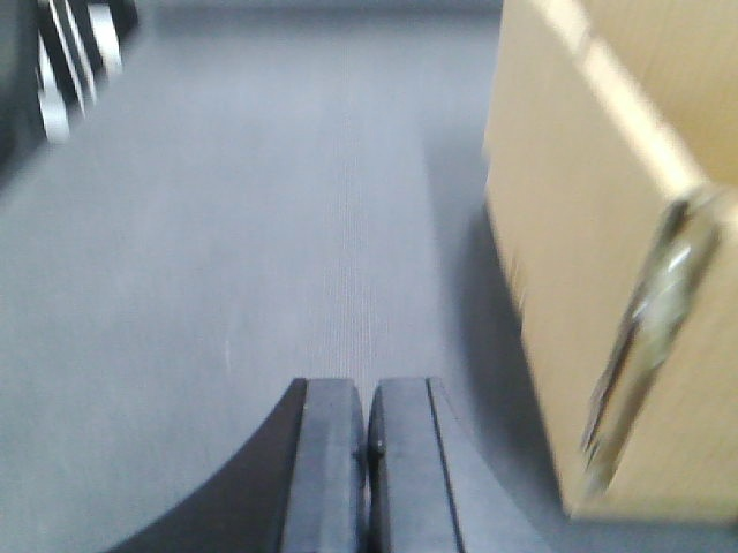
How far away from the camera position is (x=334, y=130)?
25.48 inches

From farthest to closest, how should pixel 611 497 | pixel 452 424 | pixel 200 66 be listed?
pixel 200 66, pixel 611 497, pixel 452 424

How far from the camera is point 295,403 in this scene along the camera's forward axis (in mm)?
99

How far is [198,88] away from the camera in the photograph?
2.405 feet

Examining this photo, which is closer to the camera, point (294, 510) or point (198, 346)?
point (294, 510)

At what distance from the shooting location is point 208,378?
375 mm

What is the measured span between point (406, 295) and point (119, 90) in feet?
1.66

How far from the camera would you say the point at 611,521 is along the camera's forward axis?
30.3 centimetres

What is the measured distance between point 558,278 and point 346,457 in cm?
25.6

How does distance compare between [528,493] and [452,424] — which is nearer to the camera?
[452,424]

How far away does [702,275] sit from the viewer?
193 mm

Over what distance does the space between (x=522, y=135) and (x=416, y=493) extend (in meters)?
0.35

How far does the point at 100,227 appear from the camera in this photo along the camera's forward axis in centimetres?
50.4

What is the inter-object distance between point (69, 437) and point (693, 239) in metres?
0.34

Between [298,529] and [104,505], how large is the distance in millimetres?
291

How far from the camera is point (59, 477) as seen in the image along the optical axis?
322 mm

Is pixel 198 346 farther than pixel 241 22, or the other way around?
pixel 241 22

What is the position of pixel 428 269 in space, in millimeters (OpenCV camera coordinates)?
(60, 14, 463)

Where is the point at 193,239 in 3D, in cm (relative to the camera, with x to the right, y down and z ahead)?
(-13.9, -1.1, 49.1)

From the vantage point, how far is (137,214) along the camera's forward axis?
1.701 ft

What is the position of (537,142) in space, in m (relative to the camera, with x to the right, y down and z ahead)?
(0.112, -0.067, 0.350)

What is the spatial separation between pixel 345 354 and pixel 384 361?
2.7cm

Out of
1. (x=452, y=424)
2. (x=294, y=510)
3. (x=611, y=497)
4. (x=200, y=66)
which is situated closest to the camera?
(x=294, y=510)
